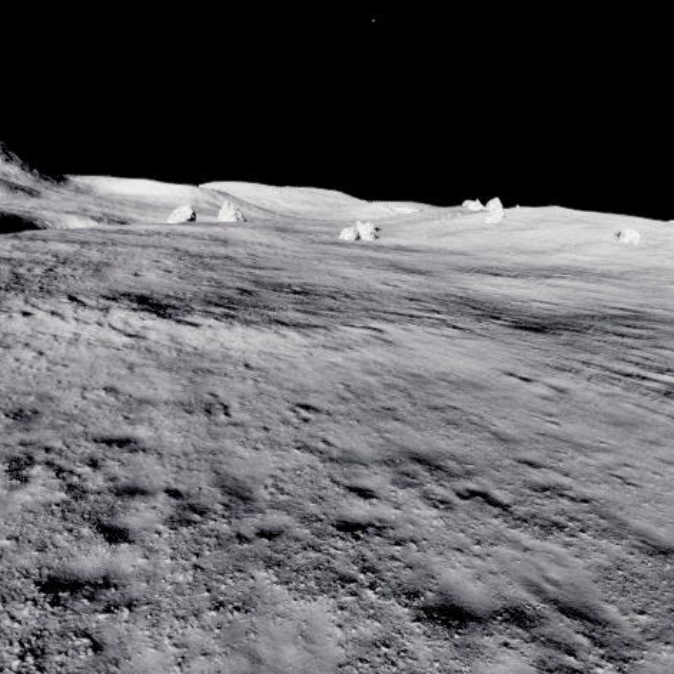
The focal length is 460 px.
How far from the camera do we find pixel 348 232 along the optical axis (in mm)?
75673

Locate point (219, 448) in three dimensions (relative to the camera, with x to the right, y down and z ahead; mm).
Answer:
(-2481, 2397, 10083)

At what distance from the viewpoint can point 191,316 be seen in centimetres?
2148

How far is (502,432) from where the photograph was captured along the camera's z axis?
37.9ft

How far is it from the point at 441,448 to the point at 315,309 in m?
15.4

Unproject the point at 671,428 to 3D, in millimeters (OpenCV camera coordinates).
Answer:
(9586, 2618, 12409)

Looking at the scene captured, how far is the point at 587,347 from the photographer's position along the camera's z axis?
21.1m

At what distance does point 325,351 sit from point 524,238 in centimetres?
6666

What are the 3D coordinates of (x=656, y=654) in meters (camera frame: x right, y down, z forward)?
(4.08, 4.05, 5.58)

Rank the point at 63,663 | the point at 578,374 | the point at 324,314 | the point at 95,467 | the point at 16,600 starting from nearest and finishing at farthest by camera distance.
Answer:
the point at 63,663 → the point at 16,600 → the point at 95,467 → the point at 578,374 → the point at 324,314

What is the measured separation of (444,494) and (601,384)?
1035cm

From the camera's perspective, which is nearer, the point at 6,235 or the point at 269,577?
the point at 269,577

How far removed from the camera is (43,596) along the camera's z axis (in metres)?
6.23

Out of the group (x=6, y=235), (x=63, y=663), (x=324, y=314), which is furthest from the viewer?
(x=6, y=235)

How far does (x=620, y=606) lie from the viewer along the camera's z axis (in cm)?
630

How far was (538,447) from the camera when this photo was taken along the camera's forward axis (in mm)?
10892

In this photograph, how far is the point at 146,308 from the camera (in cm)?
2254

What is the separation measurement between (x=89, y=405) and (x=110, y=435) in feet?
6.20

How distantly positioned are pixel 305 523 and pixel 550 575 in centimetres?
395

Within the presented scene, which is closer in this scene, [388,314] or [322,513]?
[322,513]

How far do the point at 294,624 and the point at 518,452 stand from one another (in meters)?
6.79

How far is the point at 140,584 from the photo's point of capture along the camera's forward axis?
21.2 feet

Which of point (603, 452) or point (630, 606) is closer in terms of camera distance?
point (630, 606)
